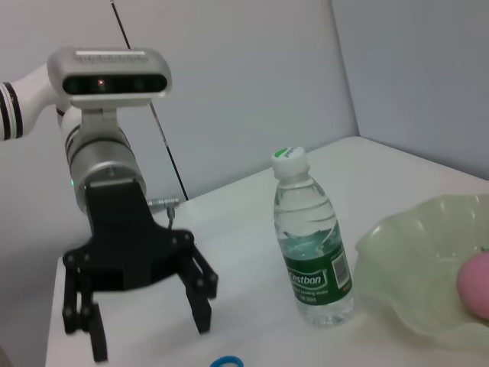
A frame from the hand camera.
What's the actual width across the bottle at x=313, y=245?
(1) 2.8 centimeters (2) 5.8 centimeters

(2) 5.8 centimeters

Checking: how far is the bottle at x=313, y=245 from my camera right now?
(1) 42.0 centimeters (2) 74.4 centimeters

(1) 42.0 centimeters

